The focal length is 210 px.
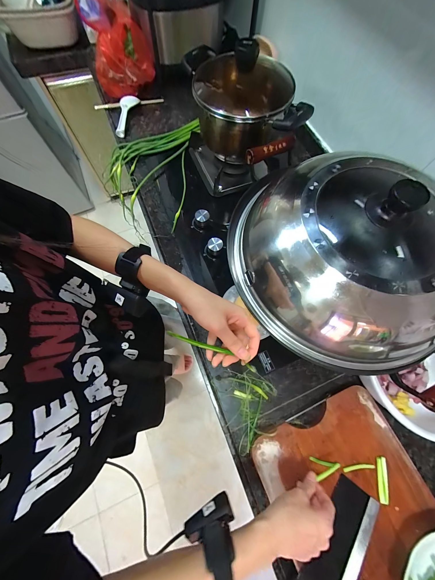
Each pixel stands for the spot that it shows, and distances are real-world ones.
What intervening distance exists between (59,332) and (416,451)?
687 millimetres

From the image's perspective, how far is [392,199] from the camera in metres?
0.27

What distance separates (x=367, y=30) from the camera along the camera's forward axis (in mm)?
419

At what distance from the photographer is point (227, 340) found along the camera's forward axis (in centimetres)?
27.4

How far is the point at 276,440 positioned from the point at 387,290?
34.3 centimetres

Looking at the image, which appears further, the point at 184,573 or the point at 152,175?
the point at 152,175

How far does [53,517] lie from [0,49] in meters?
1.84

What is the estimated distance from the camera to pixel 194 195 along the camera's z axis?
62.2 cm

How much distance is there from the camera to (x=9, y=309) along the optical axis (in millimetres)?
181

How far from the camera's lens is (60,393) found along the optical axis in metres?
0.22

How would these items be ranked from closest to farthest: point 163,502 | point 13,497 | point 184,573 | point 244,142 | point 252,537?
point 13,497
point 184,573
point 252,537
point 244,142
point 163,502

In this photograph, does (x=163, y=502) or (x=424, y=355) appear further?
(x=163, y=502)

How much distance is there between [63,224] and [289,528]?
0.52 metres

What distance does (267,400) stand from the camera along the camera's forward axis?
450 mm

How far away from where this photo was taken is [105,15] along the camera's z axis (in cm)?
73.8

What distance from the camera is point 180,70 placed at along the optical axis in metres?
0.68

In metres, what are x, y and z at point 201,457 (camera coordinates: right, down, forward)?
(-0.080, 0.839, 1.046)

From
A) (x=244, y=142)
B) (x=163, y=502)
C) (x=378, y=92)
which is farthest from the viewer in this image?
(x=163, y=502)

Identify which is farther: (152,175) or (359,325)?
(152,175)

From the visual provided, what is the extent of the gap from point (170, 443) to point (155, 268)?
1146 mm

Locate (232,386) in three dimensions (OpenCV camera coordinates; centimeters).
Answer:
(3.2, 20.9, 45.3)

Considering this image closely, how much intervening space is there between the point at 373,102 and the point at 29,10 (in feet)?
4.02

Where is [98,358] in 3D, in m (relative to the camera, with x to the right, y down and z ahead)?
(-0.171, 0.099, 0.299)
